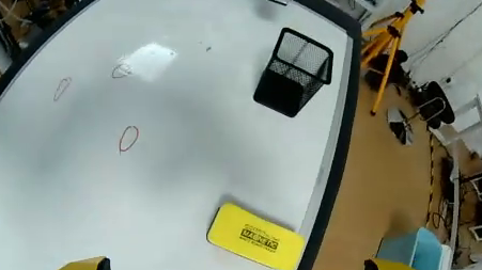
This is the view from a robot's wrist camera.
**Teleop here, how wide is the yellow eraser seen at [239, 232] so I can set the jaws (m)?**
0.046 m.

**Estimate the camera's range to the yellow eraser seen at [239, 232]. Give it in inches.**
9.4 in.

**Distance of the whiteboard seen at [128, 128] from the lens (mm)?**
273 mm.

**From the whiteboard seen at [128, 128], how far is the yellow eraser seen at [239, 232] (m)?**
0.194 m.

